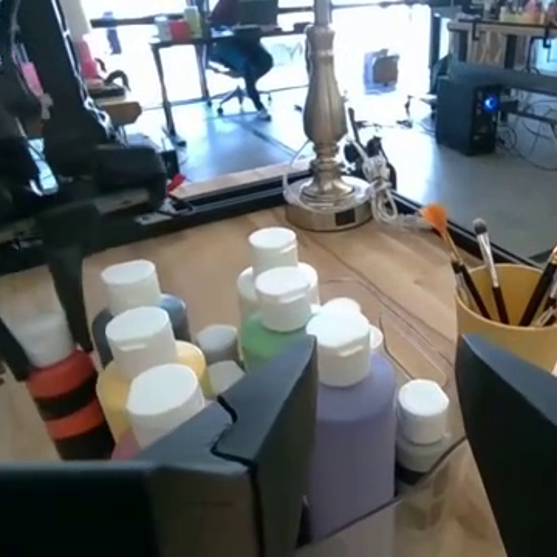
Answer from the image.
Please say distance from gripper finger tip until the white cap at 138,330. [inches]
roughly 5.8 inches
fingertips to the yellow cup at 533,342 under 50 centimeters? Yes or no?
yes
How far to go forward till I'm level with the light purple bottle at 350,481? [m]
roughly 0.081 meters
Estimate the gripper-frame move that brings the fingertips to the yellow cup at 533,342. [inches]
right by 4.0 inches, down by 3.8 inches, forward by 7.2 inches
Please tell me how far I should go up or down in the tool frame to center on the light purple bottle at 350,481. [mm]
down by 111 millimeters
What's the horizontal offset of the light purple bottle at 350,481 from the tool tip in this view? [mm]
left by 11 millimeters
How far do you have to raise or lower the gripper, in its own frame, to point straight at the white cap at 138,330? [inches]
down by 1.7 inches
